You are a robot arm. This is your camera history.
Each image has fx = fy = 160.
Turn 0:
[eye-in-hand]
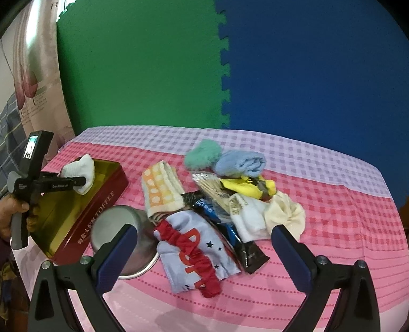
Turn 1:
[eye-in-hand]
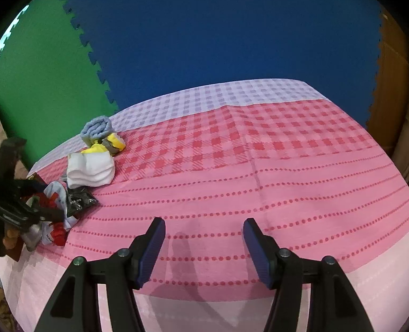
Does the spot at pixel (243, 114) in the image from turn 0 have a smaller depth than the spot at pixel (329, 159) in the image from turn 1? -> nope
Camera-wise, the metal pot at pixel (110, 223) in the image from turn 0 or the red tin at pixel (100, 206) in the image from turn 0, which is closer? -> the metal pot
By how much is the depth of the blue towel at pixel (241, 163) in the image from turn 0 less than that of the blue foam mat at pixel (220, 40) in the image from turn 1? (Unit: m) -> 0.077 meters
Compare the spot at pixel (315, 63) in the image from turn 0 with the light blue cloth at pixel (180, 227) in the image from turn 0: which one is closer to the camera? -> the light blue cloth at pixel (180, 227) in the image from turn 0
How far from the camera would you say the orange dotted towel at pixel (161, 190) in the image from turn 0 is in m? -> 0.277 meters
